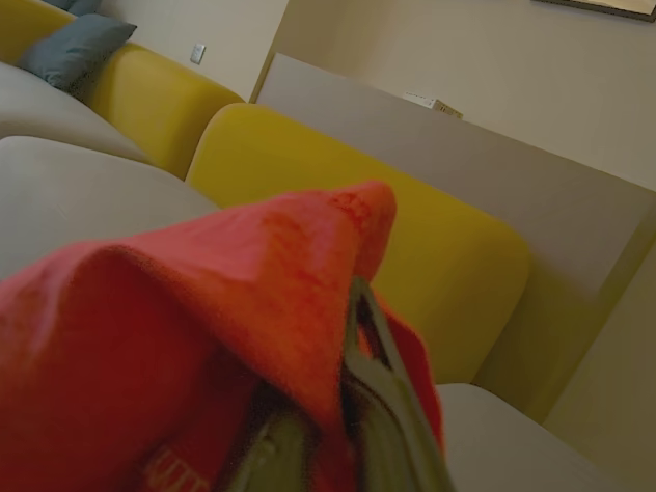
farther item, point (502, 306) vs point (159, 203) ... Point (159, 203)
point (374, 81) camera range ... 2.0 m
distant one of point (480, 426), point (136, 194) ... Point (136, 194)
